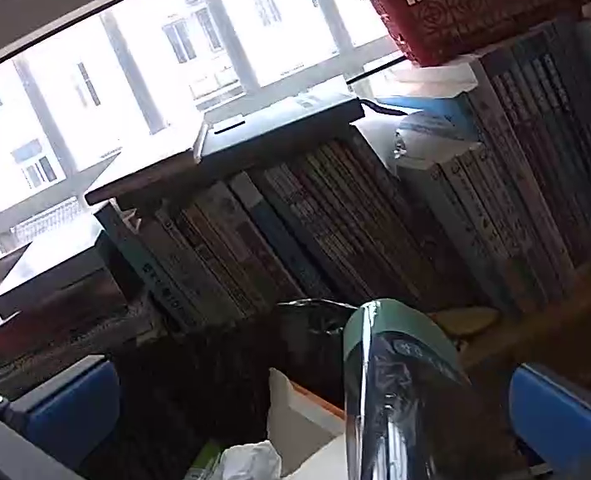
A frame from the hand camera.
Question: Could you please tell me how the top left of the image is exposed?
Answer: Very bright and overexposed

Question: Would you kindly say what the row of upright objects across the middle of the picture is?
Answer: A row of books

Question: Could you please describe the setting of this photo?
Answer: Indoors, near a window

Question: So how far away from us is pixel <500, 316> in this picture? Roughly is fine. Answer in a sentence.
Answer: The estimated depth of pixel <500, 316> from the camera is 520mm.

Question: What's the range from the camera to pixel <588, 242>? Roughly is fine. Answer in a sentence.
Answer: In this image, the depth of pixel <588, 242> is roughly 520mm.

